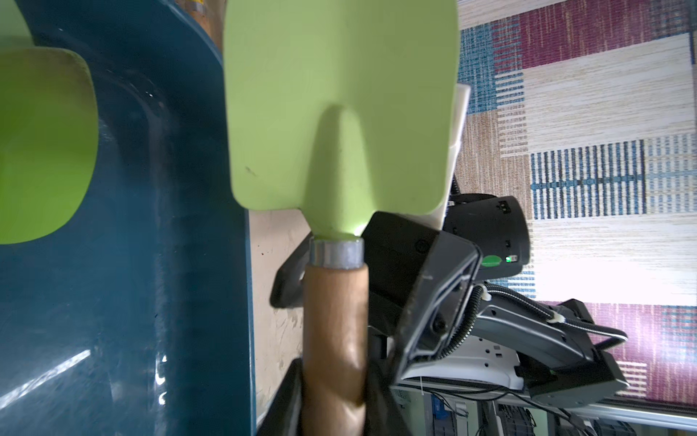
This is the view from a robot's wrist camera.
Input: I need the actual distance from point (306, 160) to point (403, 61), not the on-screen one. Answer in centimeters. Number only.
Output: 3.7
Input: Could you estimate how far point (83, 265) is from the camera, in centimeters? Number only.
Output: 15.0
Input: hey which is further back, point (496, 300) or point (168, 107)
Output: point (496, 300)
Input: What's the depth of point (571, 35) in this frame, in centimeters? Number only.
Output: 53.7
